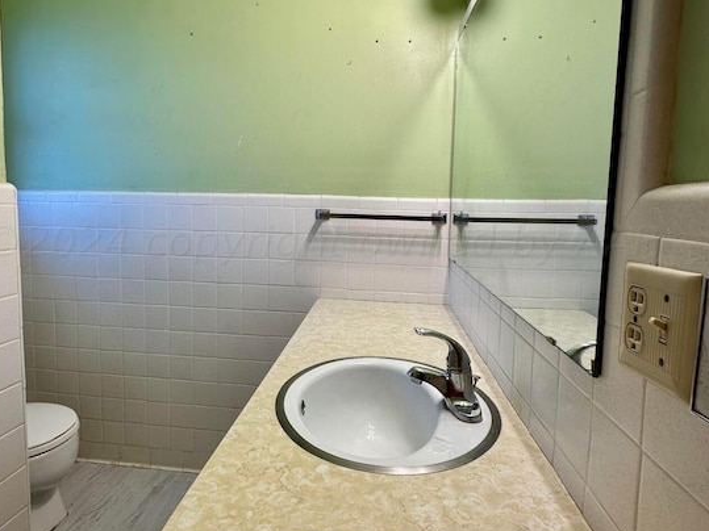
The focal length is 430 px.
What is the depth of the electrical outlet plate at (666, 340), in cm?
38.4
